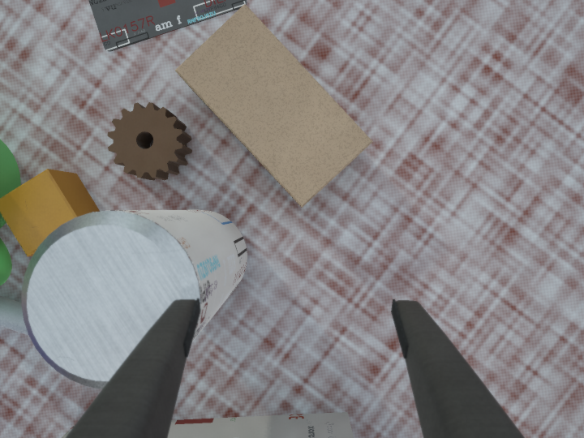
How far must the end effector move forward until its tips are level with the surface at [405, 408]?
8.3 cm
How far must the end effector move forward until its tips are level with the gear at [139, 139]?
13.9 cm
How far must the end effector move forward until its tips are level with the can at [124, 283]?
0.8 cm
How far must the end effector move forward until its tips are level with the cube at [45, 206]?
10.8 cm
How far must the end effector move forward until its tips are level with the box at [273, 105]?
12.8 cm
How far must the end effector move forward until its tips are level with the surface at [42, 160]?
15.0 cm
